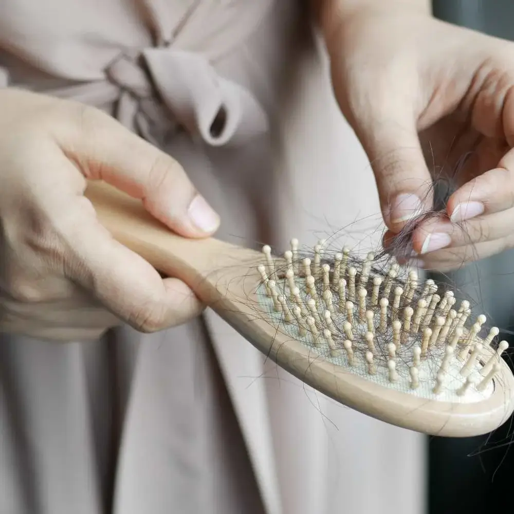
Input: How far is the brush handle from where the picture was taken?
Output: approx. 12 inches
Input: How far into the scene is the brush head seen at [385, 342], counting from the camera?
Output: approx. 11 inches
